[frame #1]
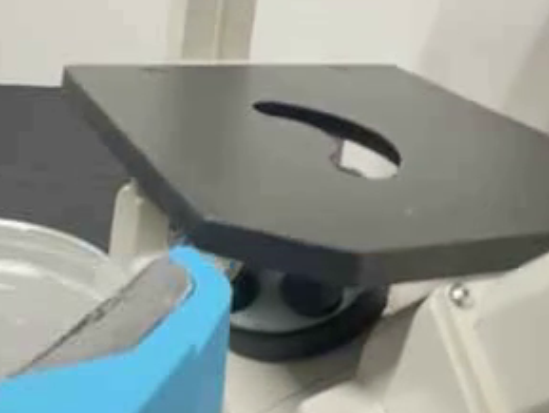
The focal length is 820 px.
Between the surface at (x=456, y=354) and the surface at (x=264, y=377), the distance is 0.109 meters.
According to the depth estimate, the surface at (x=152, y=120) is 0.336 meters from the camera.
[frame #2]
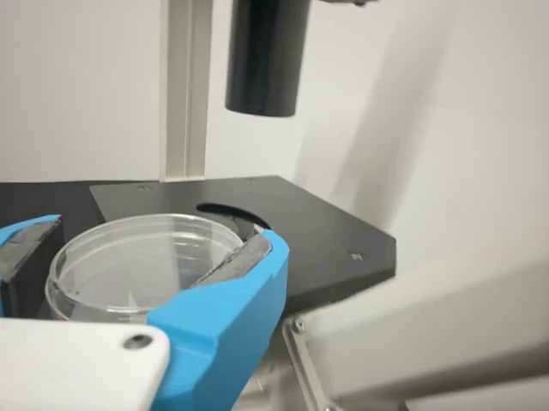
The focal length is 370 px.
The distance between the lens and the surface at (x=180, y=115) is 0.395 meters.
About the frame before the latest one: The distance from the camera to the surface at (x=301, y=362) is 0.345 meters.
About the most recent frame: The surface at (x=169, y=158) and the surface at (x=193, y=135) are 0.037 meters apart.
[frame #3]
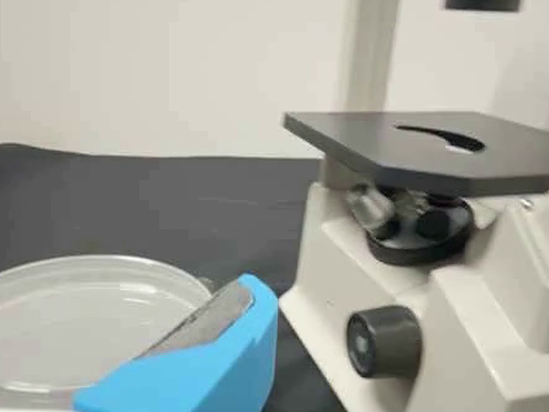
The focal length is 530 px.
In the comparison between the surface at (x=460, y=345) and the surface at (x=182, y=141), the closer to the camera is the surface at (x=460, y=345).
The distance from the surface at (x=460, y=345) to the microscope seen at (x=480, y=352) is 0.015 meters.
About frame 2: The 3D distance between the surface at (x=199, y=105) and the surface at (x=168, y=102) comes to 0.034 meters.
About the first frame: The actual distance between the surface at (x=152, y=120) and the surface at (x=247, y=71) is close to 0.114 meters.
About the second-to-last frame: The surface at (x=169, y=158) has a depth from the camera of 0.405 meters.
